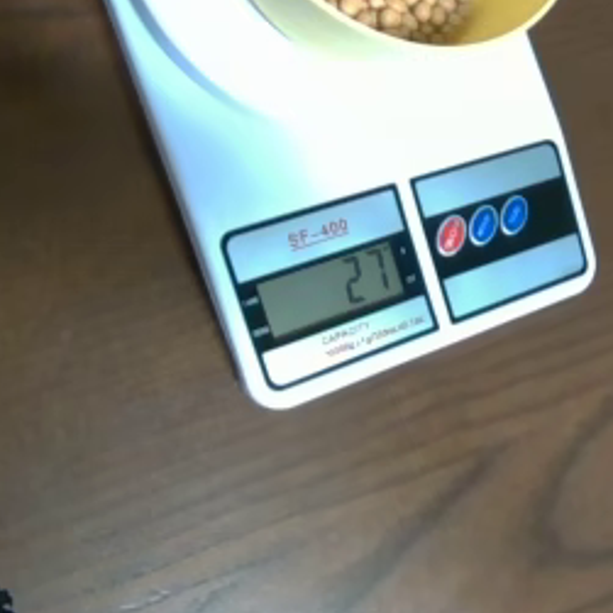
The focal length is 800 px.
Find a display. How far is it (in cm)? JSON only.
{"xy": [350, 282], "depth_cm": 27.9}
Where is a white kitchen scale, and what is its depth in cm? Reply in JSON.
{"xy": [372, 177], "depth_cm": 28.2}
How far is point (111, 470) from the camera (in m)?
0.259
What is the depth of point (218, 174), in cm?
26.1
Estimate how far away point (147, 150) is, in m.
0.274
